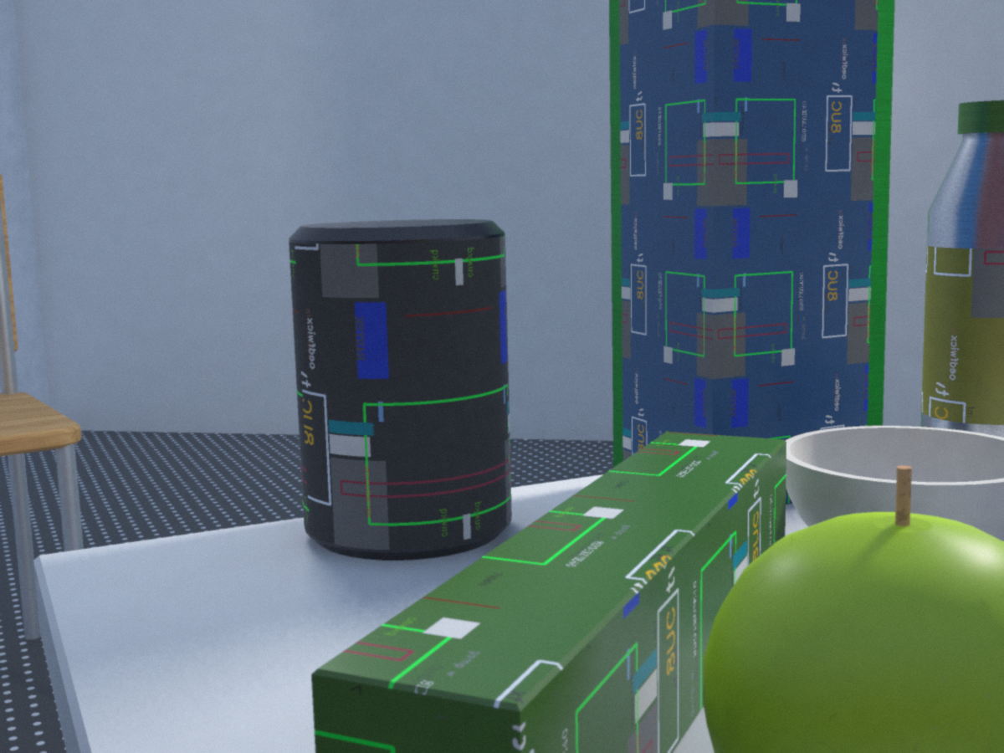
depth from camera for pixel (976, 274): 19.8 in.
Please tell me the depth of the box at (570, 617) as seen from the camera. 8.5 in.
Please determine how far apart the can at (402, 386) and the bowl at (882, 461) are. 6.7 in.
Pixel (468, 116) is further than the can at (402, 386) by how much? 128.6 in.
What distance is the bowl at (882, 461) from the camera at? 16.3 in.
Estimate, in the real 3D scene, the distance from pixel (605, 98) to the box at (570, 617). 136.5 in.
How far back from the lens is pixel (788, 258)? 17.1 in.
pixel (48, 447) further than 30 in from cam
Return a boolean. True
